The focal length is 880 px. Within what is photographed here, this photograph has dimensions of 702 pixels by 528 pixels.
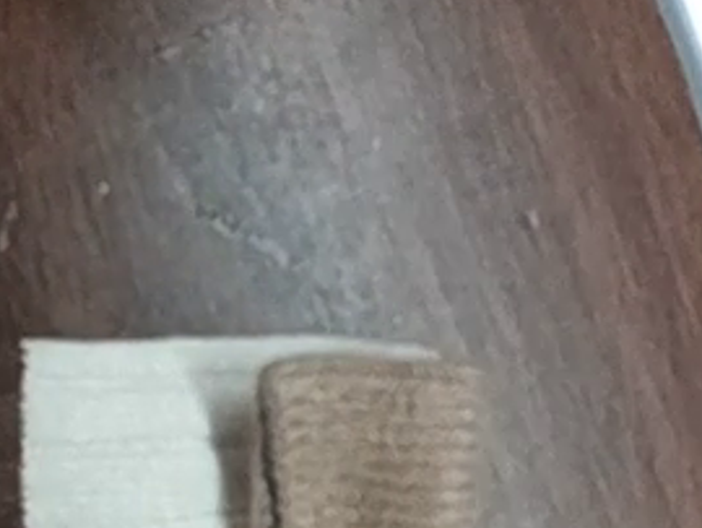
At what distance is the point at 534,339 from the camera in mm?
107

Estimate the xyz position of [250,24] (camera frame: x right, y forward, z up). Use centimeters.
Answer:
(-1.2, 10.3, 2.9)

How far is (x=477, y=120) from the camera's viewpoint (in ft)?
0.36

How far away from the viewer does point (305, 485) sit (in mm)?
87

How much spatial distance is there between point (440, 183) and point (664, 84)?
0.04m

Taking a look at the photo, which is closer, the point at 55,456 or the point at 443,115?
the point at 55,456

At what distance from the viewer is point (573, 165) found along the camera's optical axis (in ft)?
0.37

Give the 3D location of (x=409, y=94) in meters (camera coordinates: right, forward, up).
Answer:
(0.007, 0.108, 0.021)

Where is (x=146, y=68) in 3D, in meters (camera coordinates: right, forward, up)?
(-0.023, 0.098, 0.023)

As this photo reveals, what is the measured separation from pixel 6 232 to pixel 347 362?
39 mm

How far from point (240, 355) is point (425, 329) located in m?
0.02

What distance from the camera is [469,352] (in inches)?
4.10

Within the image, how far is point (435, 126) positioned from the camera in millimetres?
108

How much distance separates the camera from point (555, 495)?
0.344 ft

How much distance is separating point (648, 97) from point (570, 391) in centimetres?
4.5

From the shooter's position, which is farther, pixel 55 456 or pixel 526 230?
pixel 526 230

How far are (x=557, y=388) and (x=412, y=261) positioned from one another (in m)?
0.03

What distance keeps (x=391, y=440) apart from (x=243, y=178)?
0.04 metres

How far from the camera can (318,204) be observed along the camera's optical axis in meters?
0.10

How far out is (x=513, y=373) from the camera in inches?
4.16
